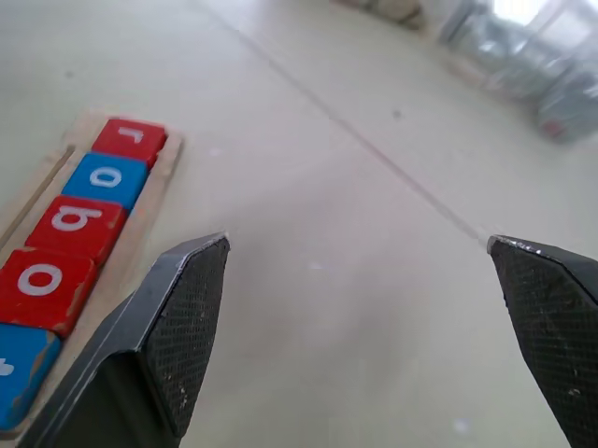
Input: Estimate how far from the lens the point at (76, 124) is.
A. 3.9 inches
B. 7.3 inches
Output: B.
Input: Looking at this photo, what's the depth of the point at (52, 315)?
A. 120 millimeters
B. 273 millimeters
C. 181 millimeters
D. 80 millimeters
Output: A.
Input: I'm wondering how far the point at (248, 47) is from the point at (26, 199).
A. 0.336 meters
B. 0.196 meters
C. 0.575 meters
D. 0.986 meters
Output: B.
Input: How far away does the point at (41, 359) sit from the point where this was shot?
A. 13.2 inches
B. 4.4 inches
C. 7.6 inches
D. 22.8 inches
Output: B.
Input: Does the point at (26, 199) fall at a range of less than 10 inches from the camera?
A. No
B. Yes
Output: B.
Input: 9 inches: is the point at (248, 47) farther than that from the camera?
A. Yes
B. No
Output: A.
